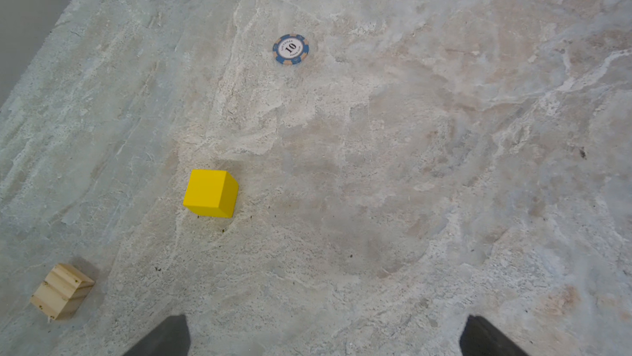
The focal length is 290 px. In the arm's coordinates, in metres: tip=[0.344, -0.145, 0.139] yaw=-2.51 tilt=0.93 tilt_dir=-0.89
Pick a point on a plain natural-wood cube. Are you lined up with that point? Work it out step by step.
Plain natural-wood cube: pixel (62, 292)
Where the gripper would land, going straight down: (332, 324)
Offset right in the image ≈ -0.210 m
Offset up in the image ≈ 0.022 m
Image right, in the arm's axes = (cos(yaw), sin(yaw)) = (cos(-2.51), sin(-2.51)) = (-0.807, -0.590)
Image up, in the arm's axes = (-sin(yaw), cos(yaw)) = (0.590, -0.807)
Move = offset right × image right + offset up × image up = -0.210 × (-0.807, -0.590) + 0.022 × (0.590, -0.807) = (0.182, 0.106) m
New position = tip + move = (0.344, -0.145) + (0.182, 0.106) = (0.526, -0.039) m
Length of the move = √(0.182² + 0.106²) = 0.211 m
Lined up (within 0.02 m)? 0.211 ≥ 0.02, so no
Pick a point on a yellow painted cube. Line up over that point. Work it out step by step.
Yellow painted cube: pixel (210, 193)
Where the gripper would land, going straight down: (332, 324)
Offset right in the image ≈ -0.095 m
Offset up in the image ≈ 0.087 m
Image right, in the arm's axes = (cos(yaw), sin(yaw)) = (cos(-2.51), sin(-2.51)) = (-0.807, -0.590)
Image up, in the arm's axes = (-sin(yaw), cos(yaw)) = (0.590, -0.807)
Move = offset right × image right + offset up × image up = -0.095 × (-0.807, -0.590) + 0.087 × (0.590, -0.807) = (0.128, -0.014) m
New position = tip + move = (0.344, -0.145) + (0.128, -0.014) = (0.472, -0.159) m
Length of the move = √(0.128² + (-0.014)²) = 0.129 m
Already lined up (within 0.02 m)? 0.129 ≥ 0.02, so no
